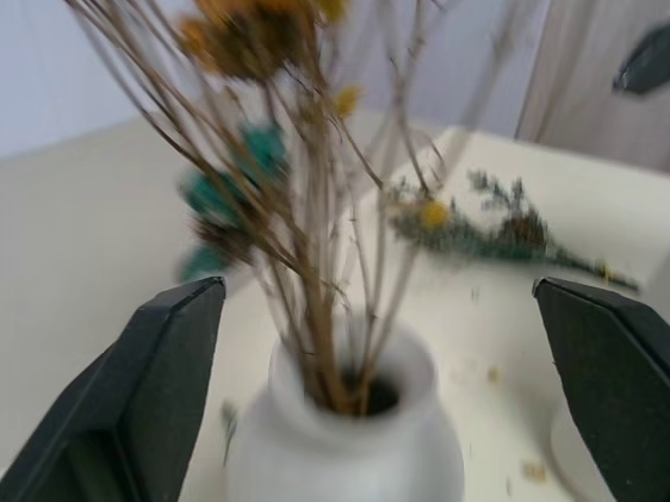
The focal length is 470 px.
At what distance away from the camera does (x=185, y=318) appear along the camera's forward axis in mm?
79

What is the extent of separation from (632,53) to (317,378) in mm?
184

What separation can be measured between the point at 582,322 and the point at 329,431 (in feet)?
0.230

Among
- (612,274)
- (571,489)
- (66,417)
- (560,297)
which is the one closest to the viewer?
(66,417)

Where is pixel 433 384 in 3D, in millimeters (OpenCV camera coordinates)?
(28, 38, 134)

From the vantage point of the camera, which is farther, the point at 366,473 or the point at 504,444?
the point at 504,444

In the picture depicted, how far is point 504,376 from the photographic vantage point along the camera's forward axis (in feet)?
0.995

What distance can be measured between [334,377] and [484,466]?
0.163 meters

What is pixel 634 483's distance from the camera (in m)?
0.071

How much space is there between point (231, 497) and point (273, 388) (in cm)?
4.6

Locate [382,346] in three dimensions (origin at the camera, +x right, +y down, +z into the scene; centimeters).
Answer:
(1.4, 2.9, 14.4)

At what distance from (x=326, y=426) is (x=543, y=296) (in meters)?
0.065

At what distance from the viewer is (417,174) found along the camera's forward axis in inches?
21.53

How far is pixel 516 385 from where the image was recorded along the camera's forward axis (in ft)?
0.973

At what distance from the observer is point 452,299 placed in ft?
1.213

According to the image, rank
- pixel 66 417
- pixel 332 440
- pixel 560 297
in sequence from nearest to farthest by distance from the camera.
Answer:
1. pixel 66 417
2. pixel 560 297
3. pixel 332 440

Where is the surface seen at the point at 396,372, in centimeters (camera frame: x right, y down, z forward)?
(1.9, 3.7, 14.4)

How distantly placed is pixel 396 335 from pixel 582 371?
2.71 inches

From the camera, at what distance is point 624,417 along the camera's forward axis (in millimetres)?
74

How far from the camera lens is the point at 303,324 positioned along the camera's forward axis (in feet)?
0.429

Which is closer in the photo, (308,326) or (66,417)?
(66,417)

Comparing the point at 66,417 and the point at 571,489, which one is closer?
the point at 66,417

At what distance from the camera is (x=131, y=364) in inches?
2.58
